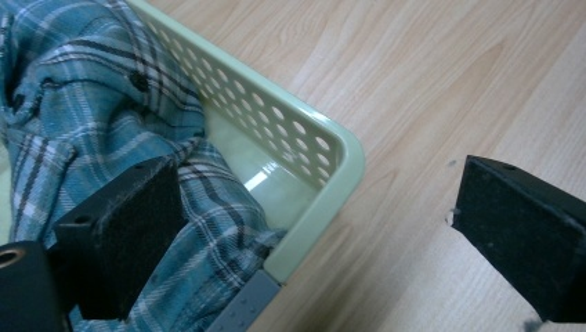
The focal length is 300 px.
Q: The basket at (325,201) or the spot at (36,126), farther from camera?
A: the spot at (36,126)
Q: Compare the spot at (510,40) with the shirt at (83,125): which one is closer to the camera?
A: the shirt at (83,125)
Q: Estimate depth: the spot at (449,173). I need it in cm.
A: 20.1 cm
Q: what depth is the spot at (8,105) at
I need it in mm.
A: 152 mm
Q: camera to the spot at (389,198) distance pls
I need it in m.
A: 0.200 m
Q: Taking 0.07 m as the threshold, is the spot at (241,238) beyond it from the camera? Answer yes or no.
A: yes
